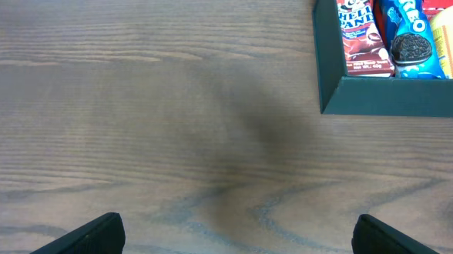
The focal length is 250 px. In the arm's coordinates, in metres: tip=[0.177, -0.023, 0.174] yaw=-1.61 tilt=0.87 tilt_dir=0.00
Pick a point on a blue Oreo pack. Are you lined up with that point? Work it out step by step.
Blue Oreo pack: at (409, 38)
Where the gripper would land, going straight down: (241, 240)
Offset right in the picture ~ 0.184 m
Offset up in the picture ~ 0.204 m
Picture right, in the arm's axes = (cos(yaw), sin(yaw)) = (cos(-1.61), sin(-1.61)) = (-0.039, -0.999)
Picture up, in the arm's axes = (-sin(yaw), cos(yaw)) = (0.999, -0.039)
Move = offset right * picture right + offset up * picture up = 0.184 * (-0.039, -0.999) + 0.204 * (0.999, -0.039) = (0.197, -0.192) m
New position = tip + move = (0.177, -0.023) + (0.197, -0.192) = (0.374, -0.215) m
Distance to move = sqrt(0.197**2 + (-0.192)**2) = 0.275 m
Lined up (within 0.02 m)? 0.275 >= 0.02, so no
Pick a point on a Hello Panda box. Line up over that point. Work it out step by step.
Hello Panda box: at (368, 62)
Where the gripper would land, going straight down: (241, 240)
Offset right in the picture ~ 0.145 m
Offset up in the picture ~ 0.188 m
Picture right, in the arm's axes = (cos(yaw), sin(yaw)) = (cos(-1.61), sin(-1.61)) = (-0.039, -0.999)
Picture up, in the arm's axes = (-sin(yaw), cos(yaw)) = (0.999, -0.039)
Move = offset right * picture right + offset up * picture up = 0.145 * (-0.039, -0.999) + 0.188 * (0.999, -0.039) = (0.182, -0.152) m
New position = tip + move = (0.177, -0.023) + (0.182, -0.152) = (0.359, -0.175) m
Distance to move = sqrt(0.182**2 + (-0.152)**2) = 0.237 m
Lined up before moving (within 0.02 m)? 0.237 >= 0.02, so no
